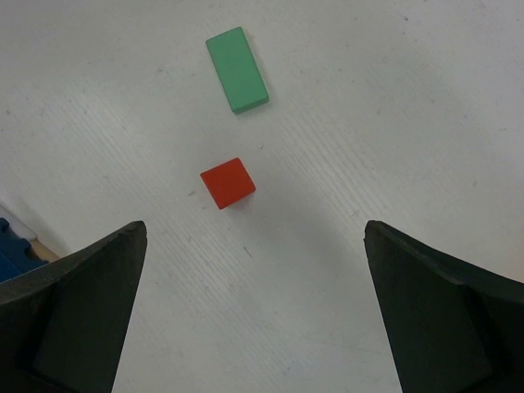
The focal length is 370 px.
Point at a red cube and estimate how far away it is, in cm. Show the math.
Pixel: (228, 183)
Edge pixels: (219, 165), (238, 200)
Size in pixels = sqrt((238 - 219)**2 + (200 - 165)**2) = 40 px
Physical size ~ 2.9 cm
Depth = focal length * physical size / size in pixels = 370 * 2.9 / 40 = 26.8 cm
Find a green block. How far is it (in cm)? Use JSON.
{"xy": [236, 83], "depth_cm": 26.9}
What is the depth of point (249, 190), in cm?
27.6
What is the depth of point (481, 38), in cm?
26.5
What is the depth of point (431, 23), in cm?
26.8
